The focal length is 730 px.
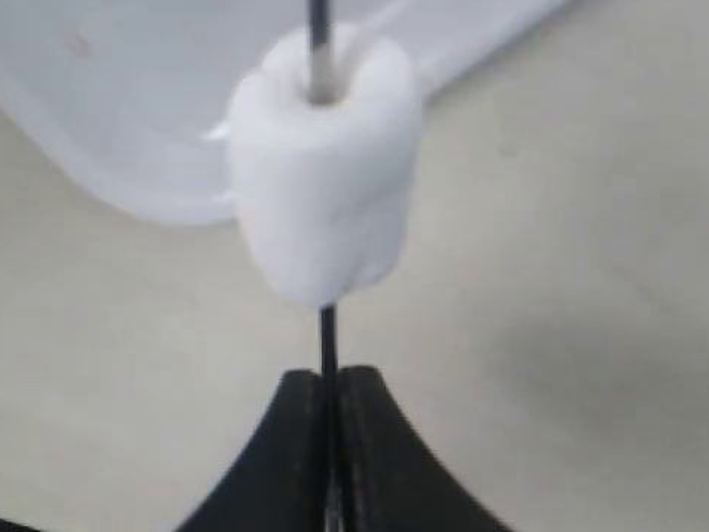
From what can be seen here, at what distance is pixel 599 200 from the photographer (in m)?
0.183

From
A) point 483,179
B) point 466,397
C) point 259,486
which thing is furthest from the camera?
point 466,397

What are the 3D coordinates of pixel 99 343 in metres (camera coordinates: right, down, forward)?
(-0.068, 0.021, 0.194)

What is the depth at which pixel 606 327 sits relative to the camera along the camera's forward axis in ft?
0.663

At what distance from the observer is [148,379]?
20.1 centimetres

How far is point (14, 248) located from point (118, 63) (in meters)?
0.056

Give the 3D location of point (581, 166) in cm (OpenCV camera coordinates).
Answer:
(5.4, -2.4, 17.8)

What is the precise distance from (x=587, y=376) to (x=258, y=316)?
93 mm

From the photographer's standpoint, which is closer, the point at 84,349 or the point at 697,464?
the point at 84,349

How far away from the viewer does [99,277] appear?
0.184m

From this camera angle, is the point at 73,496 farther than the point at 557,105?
Yes

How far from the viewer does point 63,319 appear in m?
0.190

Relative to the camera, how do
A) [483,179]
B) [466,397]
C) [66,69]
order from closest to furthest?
[66,69], [483,179], [466,397]

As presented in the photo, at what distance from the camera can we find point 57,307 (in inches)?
7.38

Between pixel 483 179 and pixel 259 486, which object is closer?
pixel 259 486

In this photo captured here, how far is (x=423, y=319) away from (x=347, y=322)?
0.067 feet

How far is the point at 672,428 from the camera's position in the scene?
22.1 centimetres

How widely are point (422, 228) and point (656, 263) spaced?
0.061 m

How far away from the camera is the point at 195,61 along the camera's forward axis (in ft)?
0.514

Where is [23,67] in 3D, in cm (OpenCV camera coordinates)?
(-6.9, -4.1, 15.0)

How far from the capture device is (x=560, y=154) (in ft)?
0.577

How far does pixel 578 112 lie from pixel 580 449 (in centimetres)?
10.5

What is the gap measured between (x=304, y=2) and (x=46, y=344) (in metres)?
0.112
